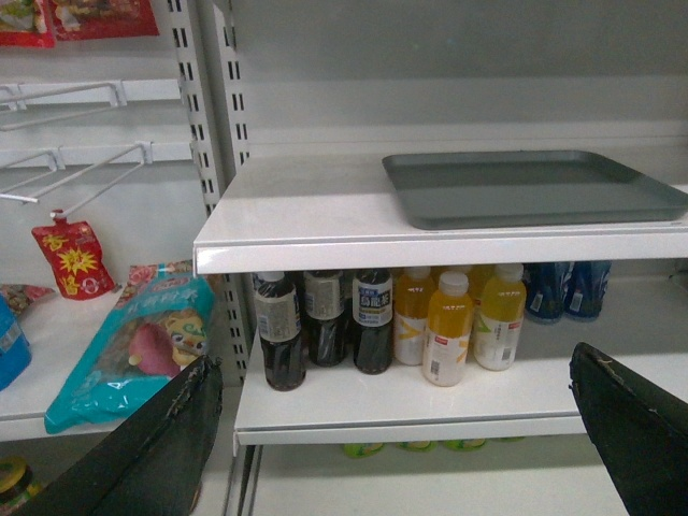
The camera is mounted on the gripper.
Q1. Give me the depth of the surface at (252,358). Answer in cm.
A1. 75.1

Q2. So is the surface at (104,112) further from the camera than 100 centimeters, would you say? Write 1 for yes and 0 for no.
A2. 0

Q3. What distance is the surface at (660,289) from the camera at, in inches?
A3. 35.8

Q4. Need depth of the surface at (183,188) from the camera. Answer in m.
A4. 0.797

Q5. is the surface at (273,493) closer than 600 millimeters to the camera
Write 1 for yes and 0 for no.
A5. 0

